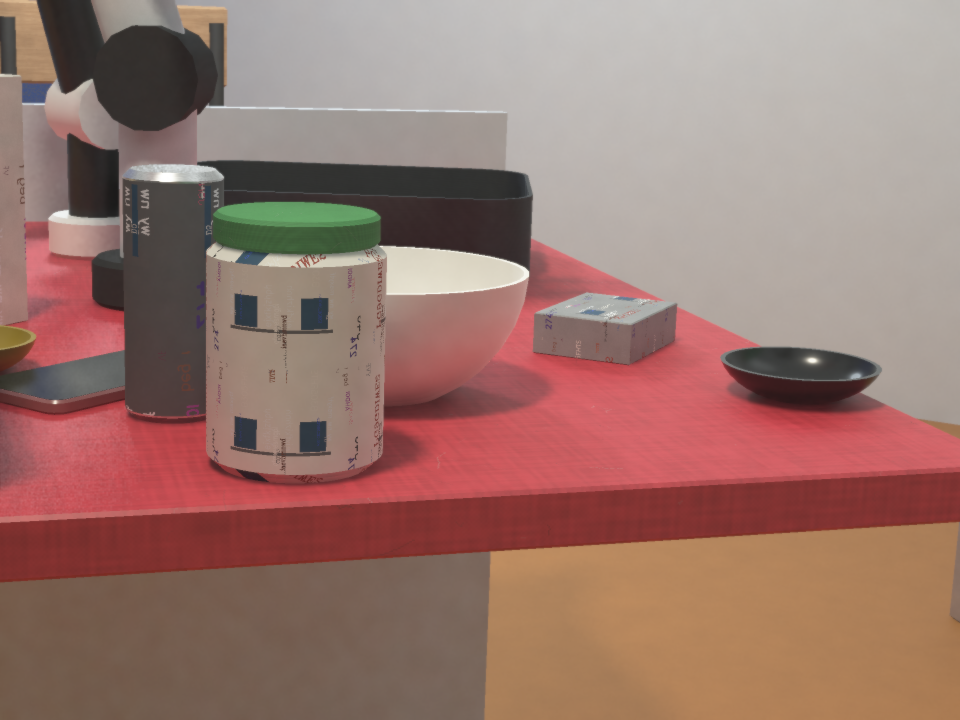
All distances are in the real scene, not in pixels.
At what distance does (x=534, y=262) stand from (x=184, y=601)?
0.577 meters

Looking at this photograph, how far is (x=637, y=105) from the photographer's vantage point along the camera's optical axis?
3783 millimetres

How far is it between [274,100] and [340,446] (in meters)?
3.642

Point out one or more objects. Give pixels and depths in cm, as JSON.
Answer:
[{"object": "can", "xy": [167, 288], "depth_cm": 83.5}, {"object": "bowl", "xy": [800, 368], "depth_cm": 100.2}]

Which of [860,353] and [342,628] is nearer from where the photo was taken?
[342,628]

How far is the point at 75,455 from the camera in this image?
790 millimetres

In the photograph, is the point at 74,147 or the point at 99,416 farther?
the point at 74,147

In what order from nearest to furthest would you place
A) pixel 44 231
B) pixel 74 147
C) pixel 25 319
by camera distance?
1. pixel 25 319
2. pixel 74 147
3. pixel 44 231

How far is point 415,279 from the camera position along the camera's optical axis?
3.310 ft

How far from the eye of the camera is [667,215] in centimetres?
379.4

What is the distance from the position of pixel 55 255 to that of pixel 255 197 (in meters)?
0.211

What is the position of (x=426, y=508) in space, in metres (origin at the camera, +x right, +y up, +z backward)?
(-0.025, -0.069, -0.746)

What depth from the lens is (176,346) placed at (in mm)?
842

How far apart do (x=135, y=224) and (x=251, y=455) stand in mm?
159

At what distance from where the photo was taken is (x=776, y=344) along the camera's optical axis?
371.7 centimetres

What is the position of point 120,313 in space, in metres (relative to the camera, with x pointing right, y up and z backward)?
(-0.258, 0.033, -1.147)

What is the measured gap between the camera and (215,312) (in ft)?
2.464

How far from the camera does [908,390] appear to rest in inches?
141.11
